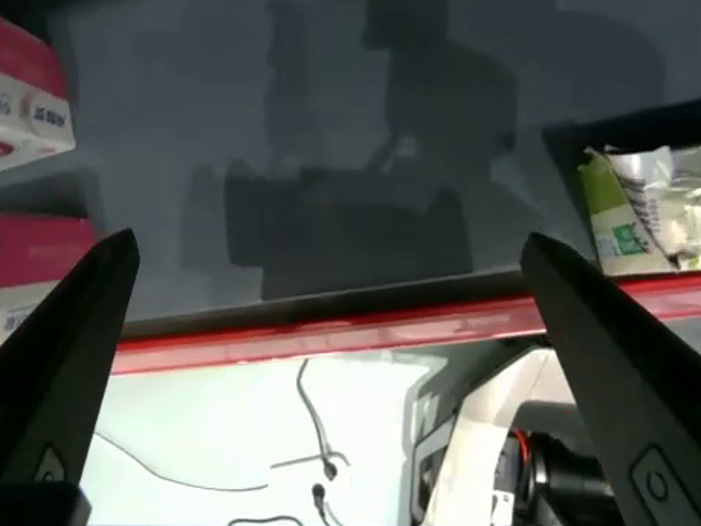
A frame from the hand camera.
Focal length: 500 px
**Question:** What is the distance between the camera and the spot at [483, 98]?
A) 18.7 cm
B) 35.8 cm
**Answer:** A

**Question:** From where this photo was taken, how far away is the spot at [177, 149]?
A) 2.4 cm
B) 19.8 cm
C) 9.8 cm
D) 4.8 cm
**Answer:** B

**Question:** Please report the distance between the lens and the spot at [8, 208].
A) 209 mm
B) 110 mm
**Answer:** A

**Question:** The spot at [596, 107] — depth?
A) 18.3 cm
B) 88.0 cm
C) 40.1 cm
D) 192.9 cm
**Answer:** A

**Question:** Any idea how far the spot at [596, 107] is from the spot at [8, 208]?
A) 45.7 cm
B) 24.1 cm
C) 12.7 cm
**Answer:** B

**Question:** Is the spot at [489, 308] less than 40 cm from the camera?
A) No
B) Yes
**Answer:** B

